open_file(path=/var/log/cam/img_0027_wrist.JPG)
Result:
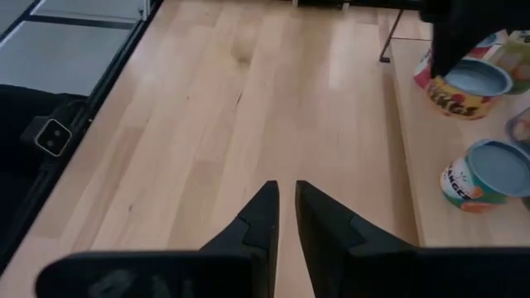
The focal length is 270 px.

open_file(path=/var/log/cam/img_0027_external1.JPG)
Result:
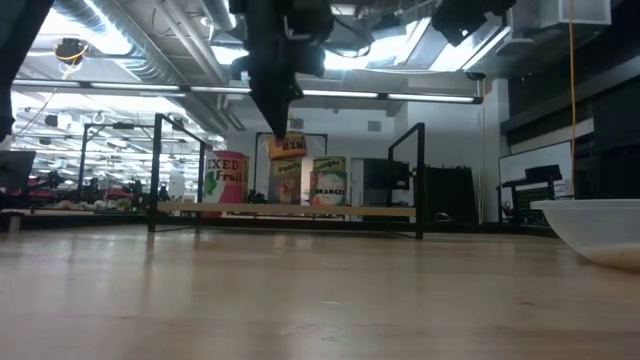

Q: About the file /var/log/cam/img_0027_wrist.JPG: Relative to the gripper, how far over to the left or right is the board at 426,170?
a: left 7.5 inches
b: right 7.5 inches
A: b
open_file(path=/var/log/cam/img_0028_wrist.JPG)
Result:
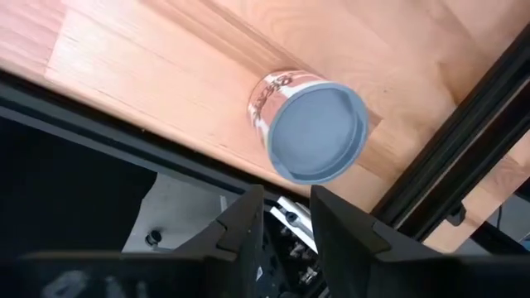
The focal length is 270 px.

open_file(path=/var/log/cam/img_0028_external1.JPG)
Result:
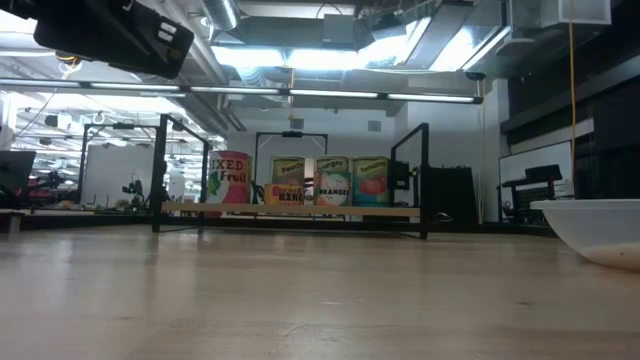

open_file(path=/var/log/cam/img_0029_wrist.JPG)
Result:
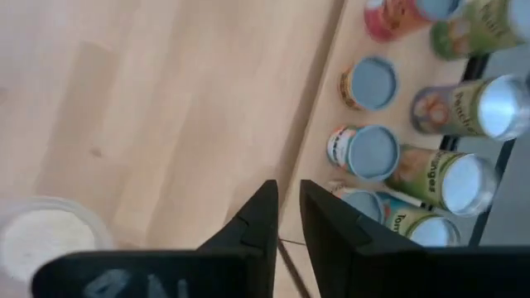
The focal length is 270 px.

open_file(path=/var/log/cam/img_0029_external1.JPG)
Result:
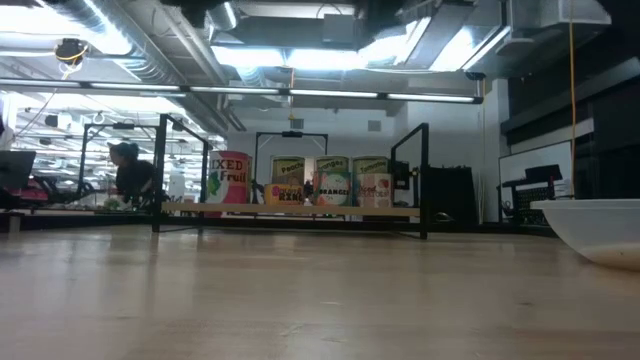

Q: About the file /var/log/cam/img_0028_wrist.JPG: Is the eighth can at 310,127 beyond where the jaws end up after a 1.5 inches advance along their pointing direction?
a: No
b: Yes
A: b
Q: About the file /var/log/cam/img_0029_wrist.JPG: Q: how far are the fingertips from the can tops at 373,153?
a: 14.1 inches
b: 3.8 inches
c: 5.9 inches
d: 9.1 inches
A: d
